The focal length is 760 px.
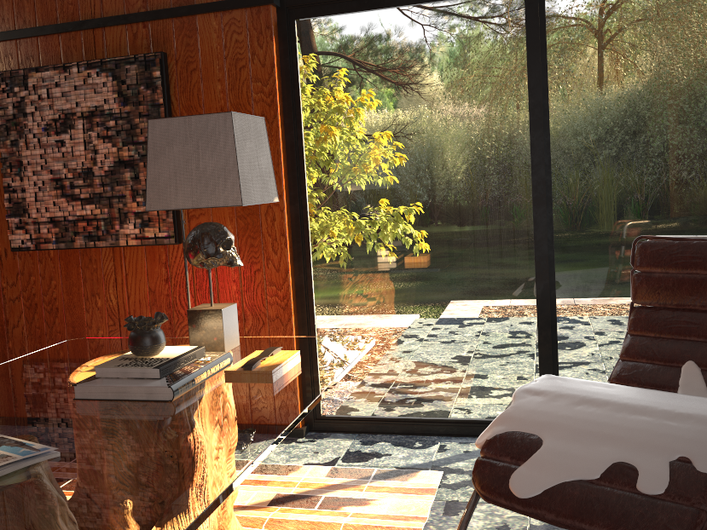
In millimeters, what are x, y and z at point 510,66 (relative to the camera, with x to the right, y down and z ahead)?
(645, -820, 3127)

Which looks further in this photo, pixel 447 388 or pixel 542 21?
pixel 447 388

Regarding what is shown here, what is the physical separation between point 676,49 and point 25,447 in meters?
2.74

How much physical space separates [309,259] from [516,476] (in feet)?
5.77

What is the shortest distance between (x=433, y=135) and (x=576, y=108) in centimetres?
59

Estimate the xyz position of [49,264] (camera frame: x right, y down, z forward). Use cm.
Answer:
(-150, 0, 368)

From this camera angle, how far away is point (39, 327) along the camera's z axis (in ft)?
12.2

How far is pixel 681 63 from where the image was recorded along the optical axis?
3.02 metres

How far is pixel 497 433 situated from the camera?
201cm

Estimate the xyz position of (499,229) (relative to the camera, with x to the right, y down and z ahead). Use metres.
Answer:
(0.62, -0.15, 3.22)

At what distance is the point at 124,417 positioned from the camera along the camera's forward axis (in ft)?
5.66

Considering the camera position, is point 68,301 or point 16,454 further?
point 68,301

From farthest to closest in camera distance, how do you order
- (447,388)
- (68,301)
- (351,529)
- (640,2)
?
(68,301) → (447,388) → (640,2) → (351,529)

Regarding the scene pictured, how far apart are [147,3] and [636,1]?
2.10 m

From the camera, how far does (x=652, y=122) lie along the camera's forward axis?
3.07 m

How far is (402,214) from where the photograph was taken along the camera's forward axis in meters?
3.31

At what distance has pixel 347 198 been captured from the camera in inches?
132

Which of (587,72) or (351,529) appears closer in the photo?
(351,529)

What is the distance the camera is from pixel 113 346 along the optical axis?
2.56 metres

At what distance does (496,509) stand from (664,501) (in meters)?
1.02

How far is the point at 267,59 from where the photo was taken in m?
3.29

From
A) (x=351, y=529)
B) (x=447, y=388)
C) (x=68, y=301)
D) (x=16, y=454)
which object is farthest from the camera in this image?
(x=68, y=301)

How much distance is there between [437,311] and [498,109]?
897 mm
